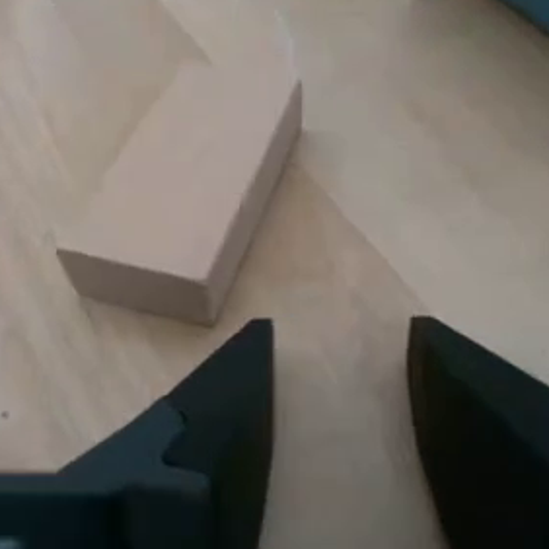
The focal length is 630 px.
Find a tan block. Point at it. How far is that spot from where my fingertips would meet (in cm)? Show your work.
Where the fingertips would meet: at (336, 340), depth ≈ 10.9 cm
Tan block: at (150, 254), depth ≈ 10.9 cm
Ahead = object depth - fingertip depth = 10.9 - 10.9 = 0.0 cm
Right of the fingertips ≈ -3.2 cm
Down from the fingertips ≈ -1.5 cm
Straight-line distance = sqrt(ahead^2 + right^2 + down^2) = sqrt(0.0^2 + (-3.2)^2 + (-1.5)^2) = 3.5 cm
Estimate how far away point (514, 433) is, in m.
0.07
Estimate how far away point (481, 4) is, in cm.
18.7
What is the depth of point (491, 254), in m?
0.13
